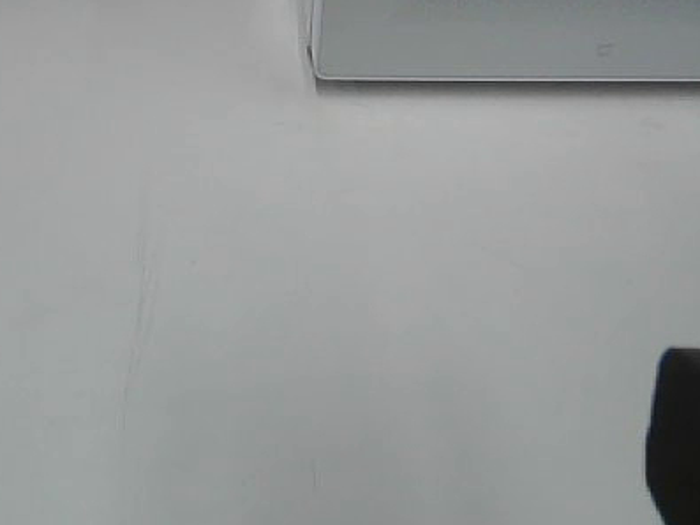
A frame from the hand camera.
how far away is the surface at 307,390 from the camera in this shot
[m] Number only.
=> 0.422
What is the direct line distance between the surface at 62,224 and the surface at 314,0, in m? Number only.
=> 0.195
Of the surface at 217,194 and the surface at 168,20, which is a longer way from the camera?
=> surface at 168,20
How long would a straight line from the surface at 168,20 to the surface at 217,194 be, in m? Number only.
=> 0.169
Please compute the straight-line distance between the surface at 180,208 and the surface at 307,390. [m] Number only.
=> 0.135
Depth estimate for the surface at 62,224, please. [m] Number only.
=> 0.473
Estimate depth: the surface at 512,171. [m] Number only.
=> 0.524
